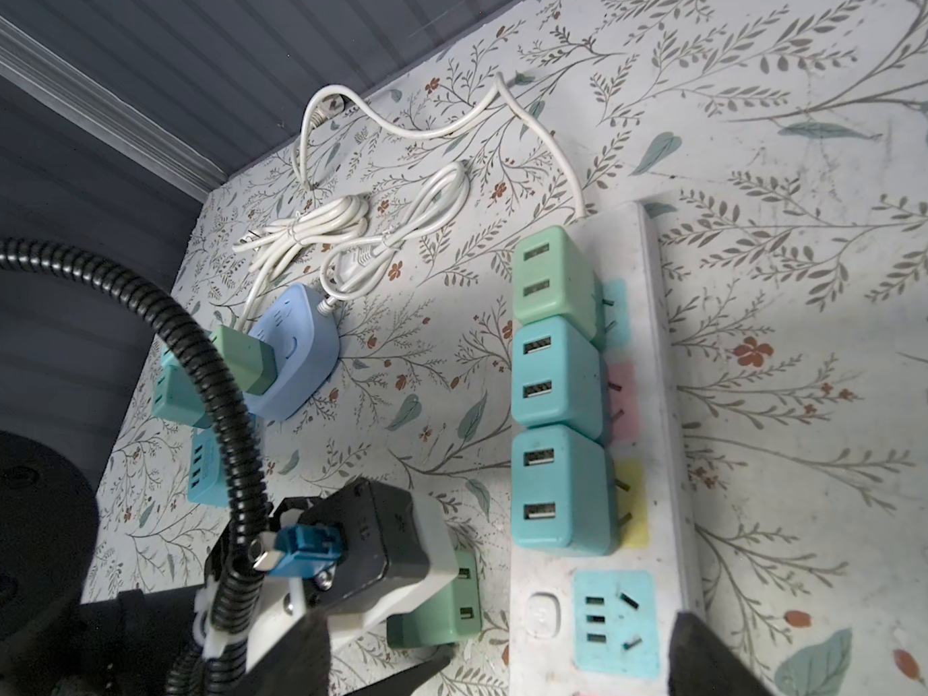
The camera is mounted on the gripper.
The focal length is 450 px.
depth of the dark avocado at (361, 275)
I don't see a dark avocado.
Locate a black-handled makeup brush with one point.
This image doesn't seem to have a black-handled makeup brush in it.
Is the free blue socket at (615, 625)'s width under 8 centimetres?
yes
